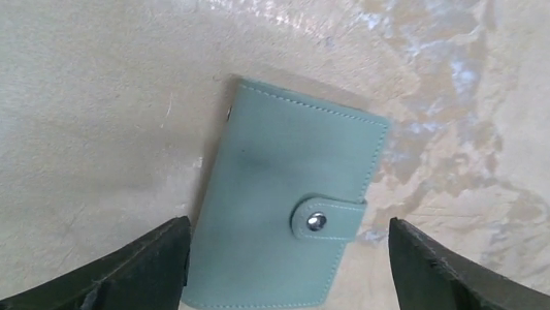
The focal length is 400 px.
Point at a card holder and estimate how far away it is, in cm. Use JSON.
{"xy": [297, 157], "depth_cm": 17.4}
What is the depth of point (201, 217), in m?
0.173
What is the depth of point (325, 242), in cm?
19.5
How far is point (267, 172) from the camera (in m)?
0.170
